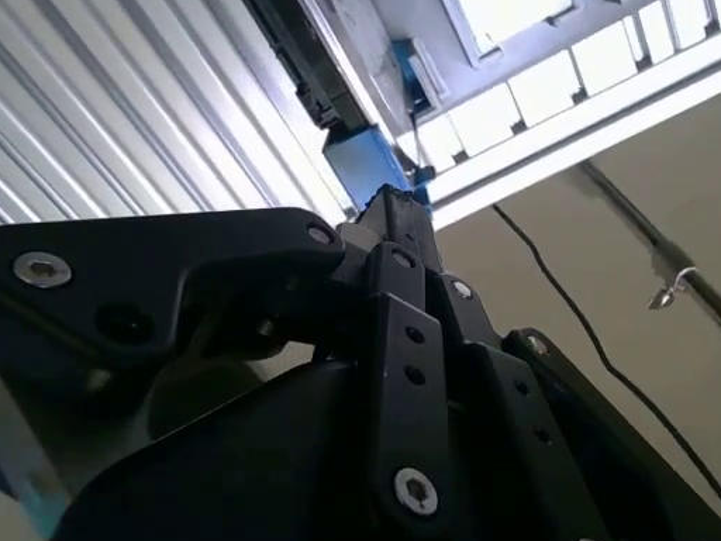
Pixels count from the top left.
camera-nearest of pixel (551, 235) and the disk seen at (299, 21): disk seen at (299, 21)
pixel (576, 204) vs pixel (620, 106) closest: pixel (620, 106)
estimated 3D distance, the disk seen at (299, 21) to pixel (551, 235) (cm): 125.4
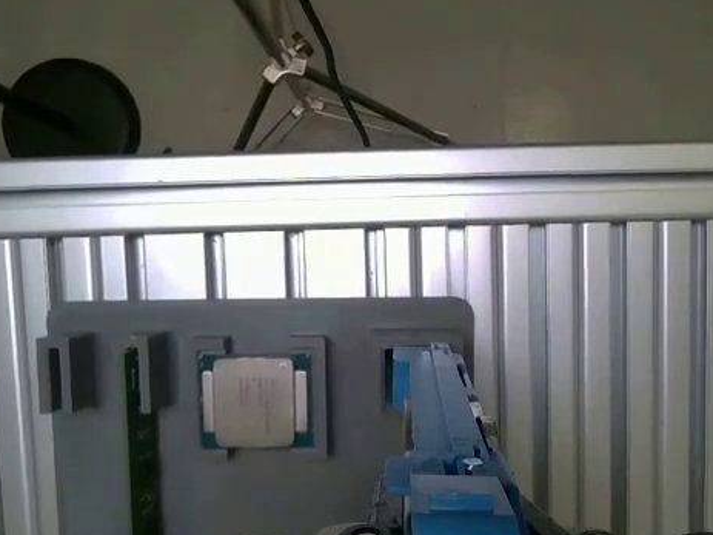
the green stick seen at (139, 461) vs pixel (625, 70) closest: green stick seen at (139, 461)
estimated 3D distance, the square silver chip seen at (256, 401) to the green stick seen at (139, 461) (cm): 6.1
